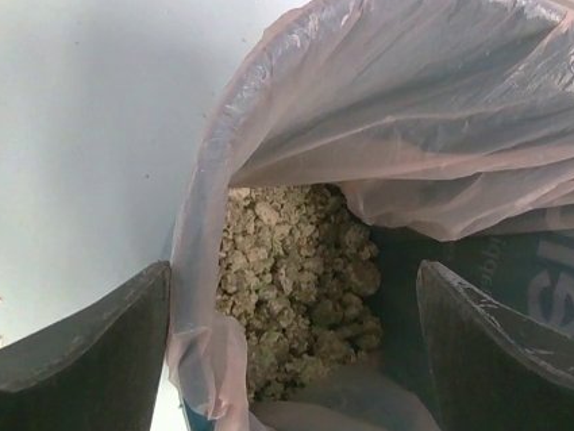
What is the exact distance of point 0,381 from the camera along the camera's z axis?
76 mm

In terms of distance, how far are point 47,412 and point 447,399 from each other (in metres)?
0.085

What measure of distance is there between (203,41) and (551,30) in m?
0.349

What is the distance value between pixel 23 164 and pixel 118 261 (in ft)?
0.321

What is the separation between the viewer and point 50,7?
40.4 centimetres

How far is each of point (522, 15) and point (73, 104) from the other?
349mm

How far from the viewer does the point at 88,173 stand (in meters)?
0.402

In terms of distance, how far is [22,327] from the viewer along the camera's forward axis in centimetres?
37.4

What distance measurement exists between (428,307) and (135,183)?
1.048ft

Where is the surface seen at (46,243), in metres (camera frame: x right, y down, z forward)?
(-0.174, 0.020, 0.386)

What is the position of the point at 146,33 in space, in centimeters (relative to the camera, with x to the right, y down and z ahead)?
(-11.5, -14.9, 42.9)

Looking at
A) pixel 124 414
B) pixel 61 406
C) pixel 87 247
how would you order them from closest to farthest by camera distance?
pixel 61 406, pixel 124 414, pixel 87 247

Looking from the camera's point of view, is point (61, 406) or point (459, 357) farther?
point (459, 357)

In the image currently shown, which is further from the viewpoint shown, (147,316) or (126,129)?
(126,129)

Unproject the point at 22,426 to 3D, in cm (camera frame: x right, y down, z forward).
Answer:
(-3.6, 2.8, 7.3)

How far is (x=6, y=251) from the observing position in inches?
14.81

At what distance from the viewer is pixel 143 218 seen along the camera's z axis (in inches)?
16.27

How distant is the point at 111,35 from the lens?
418 millimetres

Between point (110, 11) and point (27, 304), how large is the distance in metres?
0.234

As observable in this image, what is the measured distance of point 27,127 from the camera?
1.279 feet

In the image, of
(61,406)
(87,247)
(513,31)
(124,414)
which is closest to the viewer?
(61,406)

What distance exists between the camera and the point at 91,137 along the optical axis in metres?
0.405
